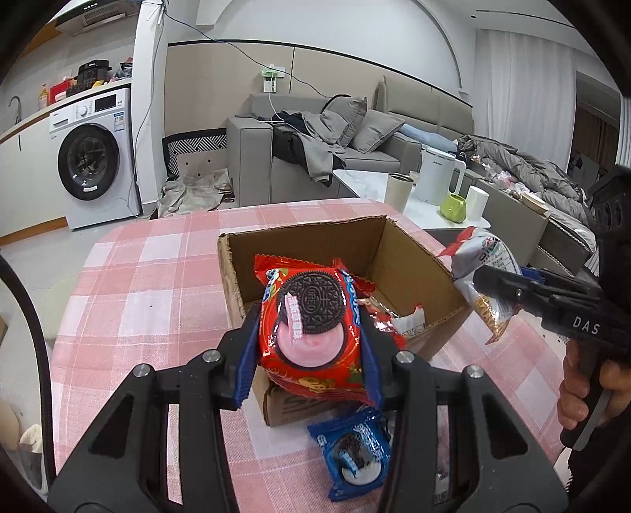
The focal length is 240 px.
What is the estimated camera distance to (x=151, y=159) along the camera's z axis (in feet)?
5.14

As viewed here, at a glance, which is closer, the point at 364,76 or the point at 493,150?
the point at 493,150

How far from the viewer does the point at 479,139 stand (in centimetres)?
227.1

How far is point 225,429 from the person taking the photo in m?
0.19

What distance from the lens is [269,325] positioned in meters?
0.10

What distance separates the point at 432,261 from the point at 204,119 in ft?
8.96

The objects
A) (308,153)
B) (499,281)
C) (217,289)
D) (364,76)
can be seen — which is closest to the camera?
(499,281)

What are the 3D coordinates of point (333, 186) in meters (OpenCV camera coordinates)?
(0.181, -0.460, 1.810)

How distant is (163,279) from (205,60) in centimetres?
267.4

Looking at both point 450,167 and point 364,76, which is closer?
point 450,167

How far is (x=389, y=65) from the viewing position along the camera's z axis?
8.430 feet

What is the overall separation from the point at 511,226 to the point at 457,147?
6.951 feet

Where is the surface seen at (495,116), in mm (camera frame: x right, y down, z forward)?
(3171, -2217, 2742)

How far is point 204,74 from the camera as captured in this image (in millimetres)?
1944

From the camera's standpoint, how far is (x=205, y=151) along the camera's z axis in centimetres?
233.3

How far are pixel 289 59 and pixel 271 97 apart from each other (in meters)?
0.60

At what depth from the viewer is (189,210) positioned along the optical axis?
1.84 m
